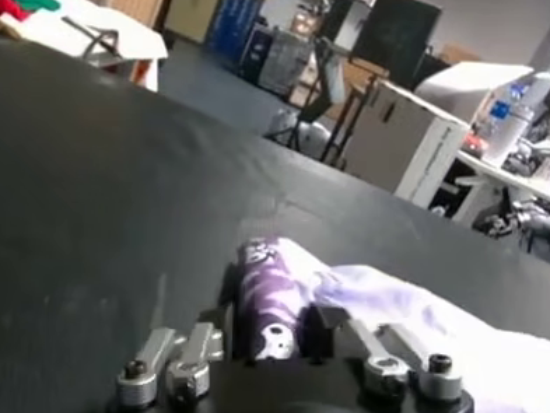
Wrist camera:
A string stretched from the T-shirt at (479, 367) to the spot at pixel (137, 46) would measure 87 cm.
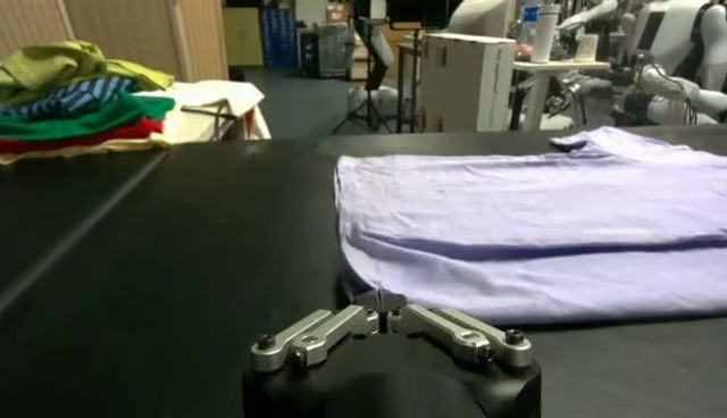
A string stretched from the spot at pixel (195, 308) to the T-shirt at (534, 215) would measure 31 cm.
